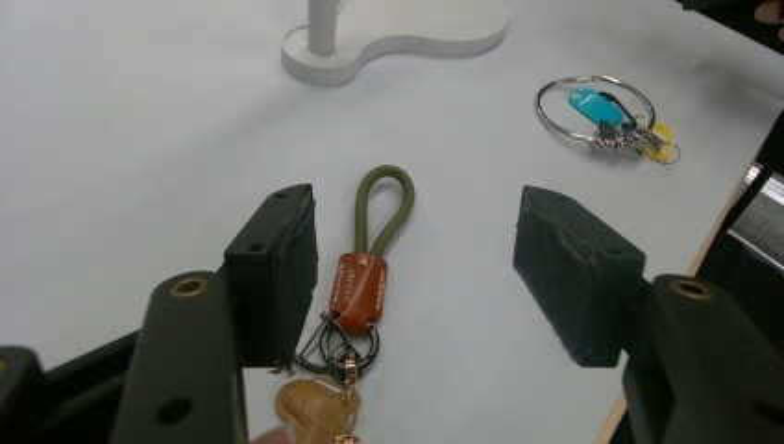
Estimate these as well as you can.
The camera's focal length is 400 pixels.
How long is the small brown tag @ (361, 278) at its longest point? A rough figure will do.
4 cm
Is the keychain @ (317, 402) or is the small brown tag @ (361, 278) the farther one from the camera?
the small brown tag
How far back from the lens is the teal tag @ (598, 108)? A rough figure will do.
33 cm
